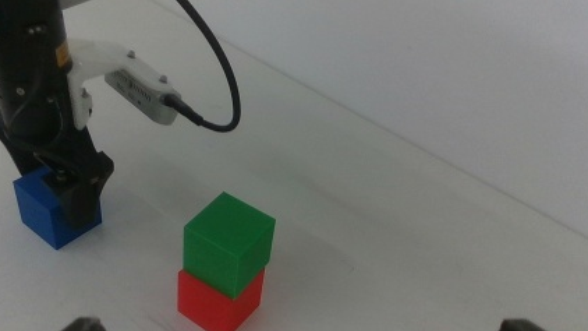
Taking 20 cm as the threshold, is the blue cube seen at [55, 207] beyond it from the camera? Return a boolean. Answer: True
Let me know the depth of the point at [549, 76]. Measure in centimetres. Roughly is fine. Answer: 60 cm.
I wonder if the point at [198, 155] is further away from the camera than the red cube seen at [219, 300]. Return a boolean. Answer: True
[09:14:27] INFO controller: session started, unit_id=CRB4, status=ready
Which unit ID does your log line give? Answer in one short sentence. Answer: The unit ID is CRB4.
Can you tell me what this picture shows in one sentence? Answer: A black robot arm with a gripper is at a blue cube on a pale surface, near a green cube stacked on a red one.
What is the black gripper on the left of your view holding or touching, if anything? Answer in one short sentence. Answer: It is gripping a blue cube.
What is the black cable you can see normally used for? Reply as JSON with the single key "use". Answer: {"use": "carrying electrical power or data signals"}
